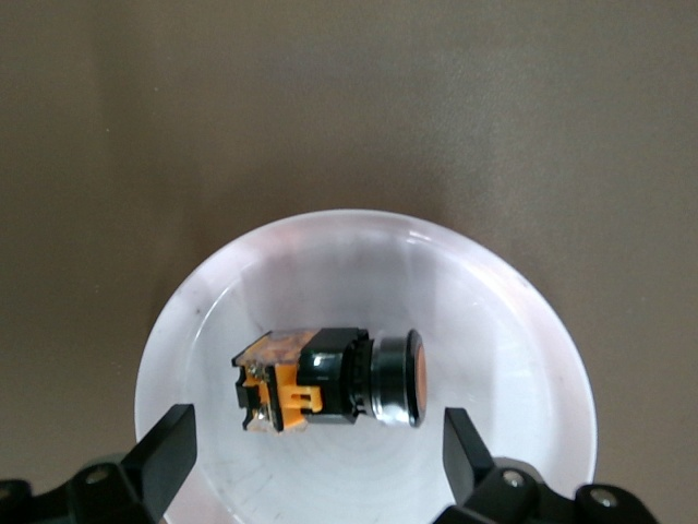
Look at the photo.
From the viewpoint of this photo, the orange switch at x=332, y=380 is 14 cm away.
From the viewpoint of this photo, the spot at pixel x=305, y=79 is 17 cm away.
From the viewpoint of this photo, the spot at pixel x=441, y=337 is 17 cm away.
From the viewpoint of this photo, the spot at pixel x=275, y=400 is 15 cm away.
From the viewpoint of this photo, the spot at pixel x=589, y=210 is 16 cm away.
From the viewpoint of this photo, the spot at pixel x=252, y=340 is 18 cm away.
